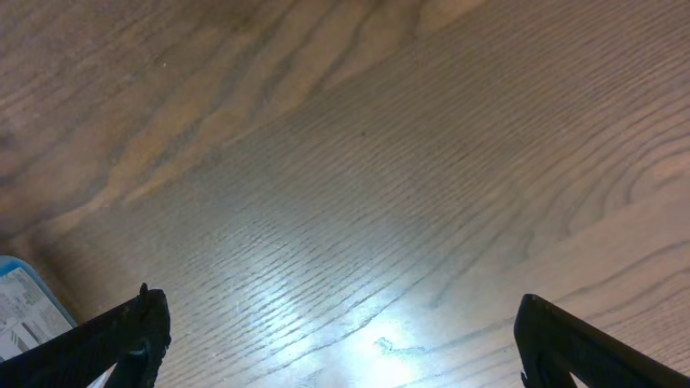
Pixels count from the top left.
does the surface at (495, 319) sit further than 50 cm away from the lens No
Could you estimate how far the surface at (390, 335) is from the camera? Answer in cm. Approx. 27.0 cm
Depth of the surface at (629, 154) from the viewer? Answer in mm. Approx. 250 mm
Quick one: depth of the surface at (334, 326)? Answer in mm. Approx. 264 mm
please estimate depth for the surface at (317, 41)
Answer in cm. Approx. 21.7 cm
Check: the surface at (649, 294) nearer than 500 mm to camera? Yes
